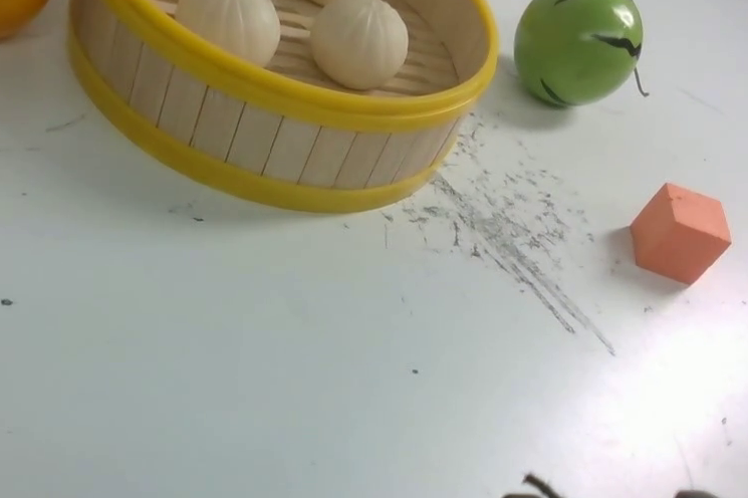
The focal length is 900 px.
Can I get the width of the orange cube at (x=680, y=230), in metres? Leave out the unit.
0.049

